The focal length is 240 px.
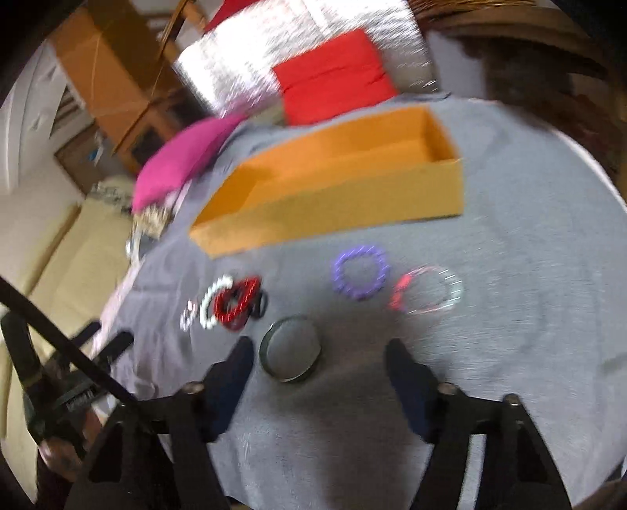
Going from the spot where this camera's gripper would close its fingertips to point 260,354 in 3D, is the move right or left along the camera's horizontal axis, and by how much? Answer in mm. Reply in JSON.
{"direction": "left", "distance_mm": 53}

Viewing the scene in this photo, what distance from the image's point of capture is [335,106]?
640mm

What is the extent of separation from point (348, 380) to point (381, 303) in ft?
0.219

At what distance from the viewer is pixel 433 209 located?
0.206 meters

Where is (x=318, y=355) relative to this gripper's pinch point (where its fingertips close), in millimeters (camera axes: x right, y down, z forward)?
(-1, 26, 56)

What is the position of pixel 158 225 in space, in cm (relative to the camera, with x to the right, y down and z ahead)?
(-54.2, -17.5, 68.0)

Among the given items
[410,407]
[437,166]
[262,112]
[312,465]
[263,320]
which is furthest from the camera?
[262,112]

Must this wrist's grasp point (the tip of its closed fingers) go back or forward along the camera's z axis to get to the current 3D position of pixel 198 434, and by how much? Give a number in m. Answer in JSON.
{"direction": "back", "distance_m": 0.077}

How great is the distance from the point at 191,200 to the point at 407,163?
2.014 feet

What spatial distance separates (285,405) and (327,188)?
0.193 meters

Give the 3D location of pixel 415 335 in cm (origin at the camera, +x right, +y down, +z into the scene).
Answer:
(7.2, 4.3, 16.2)

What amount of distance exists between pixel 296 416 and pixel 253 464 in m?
0.062

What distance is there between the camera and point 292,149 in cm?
38.4

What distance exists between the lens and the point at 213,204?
375 mm

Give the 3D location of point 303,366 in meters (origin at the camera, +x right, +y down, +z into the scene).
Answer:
(-0.012, 0.073, 0.187)

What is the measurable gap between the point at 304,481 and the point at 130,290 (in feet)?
2.099

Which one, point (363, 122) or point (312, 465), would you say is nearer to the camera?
point (312, 465)

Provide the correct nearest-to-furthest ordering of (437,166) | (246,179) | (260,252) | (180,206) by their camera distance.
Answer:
(437,166) < (260,252) < (246,179) < (180,206)

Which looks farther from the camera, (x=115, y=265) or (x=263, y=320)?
(x=115, y=265)

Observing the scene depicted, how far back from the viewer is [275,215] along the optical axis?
259mm

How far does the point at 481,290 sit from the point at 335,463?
16.8cm

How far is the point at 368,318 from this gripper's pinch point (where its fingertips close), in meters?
0.071

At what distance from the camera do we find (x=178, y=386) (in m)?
0.237

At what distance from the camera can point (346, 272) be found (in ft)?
0.736

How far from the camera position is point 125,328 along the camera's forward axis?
15.78 inches

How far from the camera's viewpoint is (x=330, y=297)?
21.6cm

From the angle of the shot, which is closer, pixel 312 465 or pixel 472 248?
pixel 312 465
